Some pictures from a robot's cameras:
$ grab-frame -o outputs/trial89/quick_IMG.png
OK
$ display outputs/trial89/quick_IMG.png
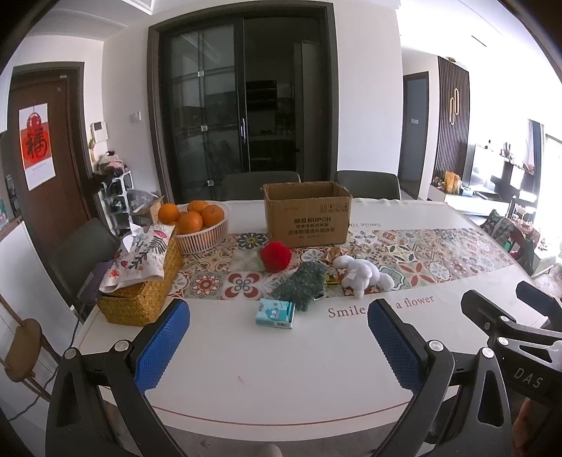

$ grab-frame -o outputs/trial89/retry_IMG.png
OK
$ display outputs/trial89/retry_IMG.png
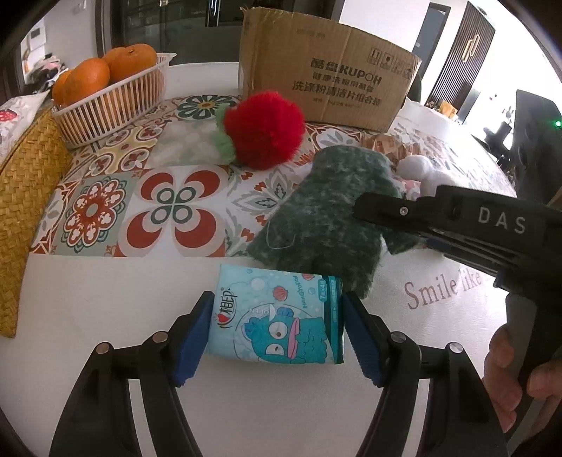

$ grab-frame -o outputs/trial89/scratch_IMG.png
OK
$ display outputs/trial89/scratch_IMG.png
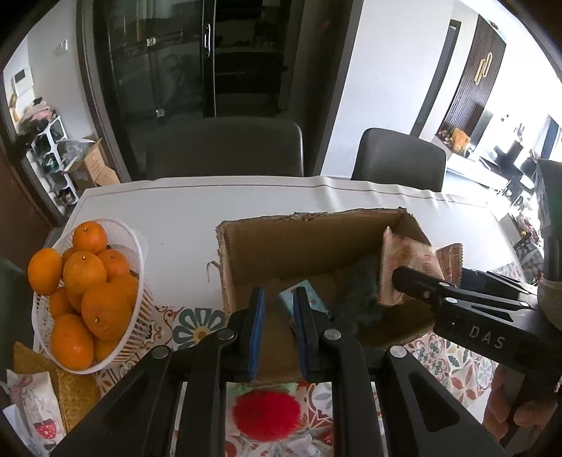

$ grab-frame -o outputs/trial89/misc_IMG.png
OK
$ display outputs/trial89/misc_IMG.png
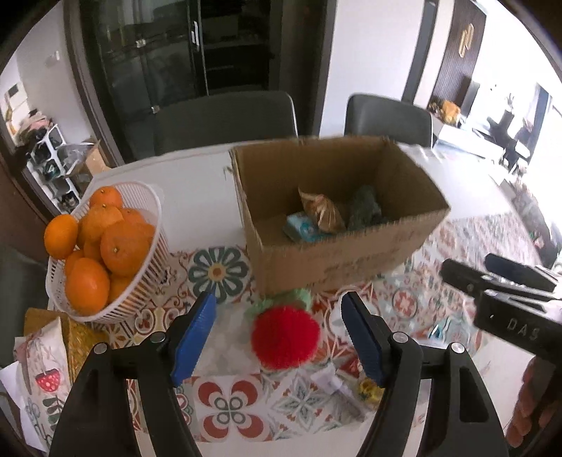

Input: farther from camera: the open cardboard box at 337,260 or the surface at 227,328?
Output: the surface at 227,328
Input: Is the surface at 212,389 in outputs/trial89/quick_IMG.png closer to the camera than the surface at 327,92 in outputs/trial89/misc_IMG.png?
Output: yes
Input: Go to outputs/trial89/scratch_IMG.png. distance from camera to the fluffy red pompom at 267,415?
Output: 0.180 meters
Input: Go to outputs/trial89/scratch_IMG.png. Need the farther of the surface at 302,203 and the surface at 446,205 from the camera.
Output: the surface at 446,205
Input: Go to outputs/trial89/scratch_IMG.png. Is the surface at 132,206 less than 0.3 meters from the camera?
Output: no
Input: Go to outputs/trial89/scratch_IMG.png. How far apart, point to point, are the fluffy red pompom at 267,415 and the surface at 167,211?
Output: 0.396 meters
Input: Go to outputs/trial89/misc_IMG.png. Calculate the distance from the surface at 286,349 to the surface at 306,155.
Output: 0.232 meters
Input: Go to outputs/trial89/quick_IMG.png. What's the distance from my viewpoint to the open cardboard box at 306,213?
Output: 0.569 meters
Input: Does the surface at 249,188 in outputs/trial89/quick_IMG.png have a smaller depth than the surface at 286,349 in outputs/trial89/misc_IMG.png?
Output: no
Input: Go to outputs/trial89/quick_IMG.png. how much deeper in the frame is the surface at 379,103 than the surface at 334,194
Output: 0.690 meters
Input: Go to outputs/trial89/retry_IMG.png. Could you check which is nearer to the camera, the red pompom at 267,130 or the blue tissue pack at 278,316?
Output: the blue tissue pack
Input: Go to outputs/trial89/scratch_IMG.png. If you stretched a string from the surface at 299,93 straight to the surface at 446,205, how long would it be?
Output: 1.169 meters
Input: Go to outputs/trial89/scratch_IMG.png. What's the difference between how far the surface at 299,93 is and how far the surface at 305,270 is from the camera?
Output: 0.888 meters
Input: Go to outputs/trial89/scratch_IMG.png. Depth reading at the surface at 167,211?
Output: 0.398 meters
